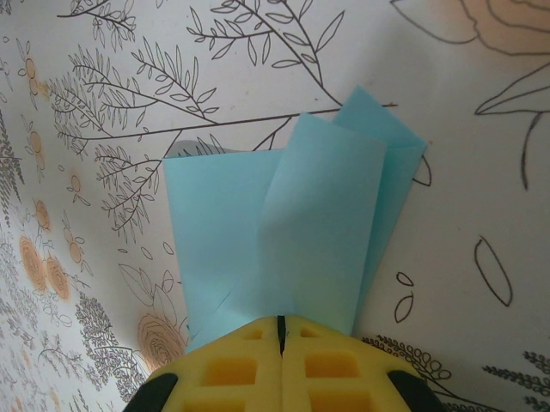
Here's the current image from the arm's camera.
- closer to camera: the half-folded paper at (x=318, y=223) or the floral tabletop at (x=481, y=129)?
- the floral tabletop
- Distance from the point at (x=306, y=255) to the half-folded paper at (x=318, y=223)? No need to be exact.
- 1 cm
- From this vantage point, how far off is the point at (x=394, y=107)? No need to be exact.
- 6 cm
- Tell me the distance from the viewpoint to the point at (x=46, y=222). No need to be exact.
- 19 cm
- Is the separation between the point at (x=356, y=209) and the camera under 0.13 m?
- yes
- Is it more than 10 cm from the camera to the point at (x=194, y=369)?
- no
